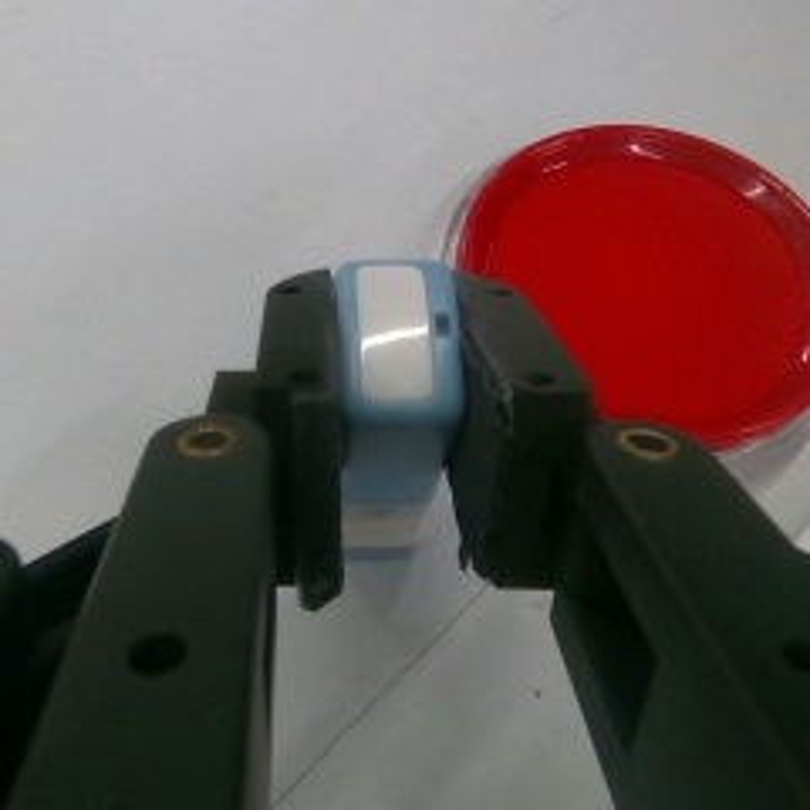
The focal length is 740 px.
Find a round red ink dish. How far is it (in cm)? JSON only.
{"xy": [656, 281], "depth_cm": 14.2}
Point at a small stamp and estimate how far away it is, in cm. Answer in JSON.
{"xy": [396, 362], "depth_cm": 9.7}
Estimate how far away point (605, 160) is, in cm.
15.5
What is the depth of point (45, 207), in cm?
16.6
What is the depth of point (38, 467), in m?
0.139
